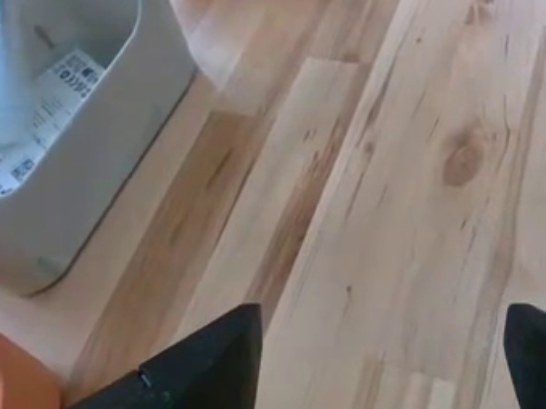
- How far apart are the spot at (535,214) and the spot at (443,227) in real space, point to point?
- Estimated: 44 millimeters.
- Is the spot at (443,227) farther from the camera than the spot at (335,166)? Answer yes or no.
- no
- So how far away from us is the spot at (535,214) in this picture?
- That's 233 millimeters.
